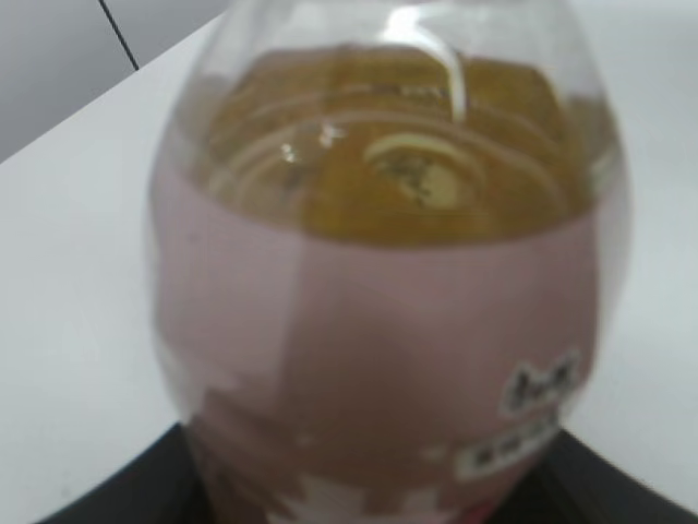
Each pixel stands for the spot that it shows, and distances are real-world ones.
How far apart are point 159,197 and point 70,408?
0.448ft

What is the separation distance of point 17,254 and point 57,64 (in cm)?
23.8

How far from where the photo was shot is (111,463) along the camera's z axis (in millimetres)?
217

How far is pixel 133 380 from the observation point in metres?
0.241

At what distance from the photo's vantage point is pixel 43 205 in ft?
1.137

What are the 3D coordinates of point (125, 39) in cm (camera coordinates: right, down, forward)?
(-21.4, -19.6, 51.9)

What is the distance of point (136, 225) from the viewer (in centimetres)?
31.7

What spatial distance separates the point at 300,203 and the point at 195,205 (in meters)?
0.063

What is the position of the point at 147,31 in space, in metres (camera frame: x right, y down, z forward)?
(-0.198, -0.210, 0.534)

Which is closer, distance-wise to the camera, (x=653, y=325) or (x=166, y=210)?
(x=653, y=325)

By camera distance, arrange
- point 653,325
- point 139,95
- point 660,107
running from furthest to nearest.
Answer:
point 139,95 > point 660,107 > point 653,325

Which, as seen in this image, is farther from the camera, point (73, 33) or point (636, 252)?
point (73, 33)

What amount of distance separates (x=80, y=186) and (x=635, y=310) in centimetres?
32.8

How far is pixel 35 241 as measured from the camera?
1.059 feet

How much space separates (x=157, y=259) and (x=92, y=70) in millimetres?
299

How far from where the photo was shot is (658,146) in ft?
0.904

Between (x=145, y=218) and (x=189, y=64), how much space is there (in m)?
0.181

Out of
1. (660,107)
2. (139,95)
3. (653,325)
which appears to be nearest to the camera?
(653,325)

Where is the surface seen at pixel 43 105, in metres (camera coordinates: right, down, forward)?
(-0.271, -0.123, 0.479)

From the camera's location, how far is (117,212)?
0.327 m

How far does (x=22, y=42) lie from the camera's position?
449 millimetres

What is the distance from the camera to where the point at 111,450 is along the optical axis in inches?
8.65
